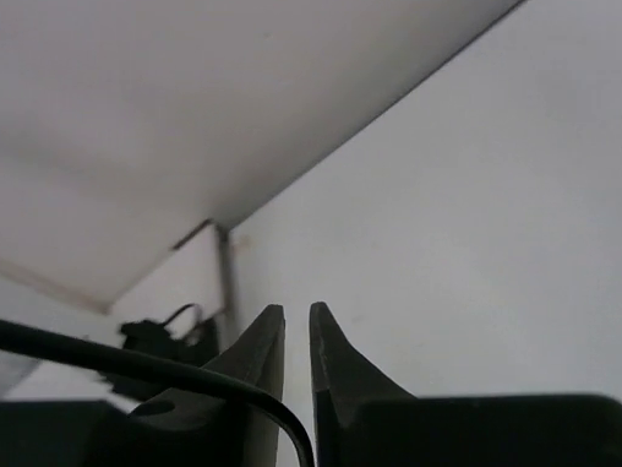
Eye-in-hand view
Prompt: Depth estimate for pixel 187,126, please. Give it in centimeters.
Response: 72.3

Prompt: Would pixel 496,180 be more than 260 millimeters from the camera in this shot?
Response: yes

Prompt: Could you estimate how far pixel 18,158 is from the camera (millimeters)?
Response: 692

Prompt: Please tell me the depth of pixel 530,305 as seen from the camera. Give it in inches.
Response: 16.0

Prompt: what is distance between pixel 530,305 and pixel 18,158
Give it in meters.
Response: 0.689

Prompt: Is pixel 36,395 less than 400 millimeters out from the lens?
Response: no

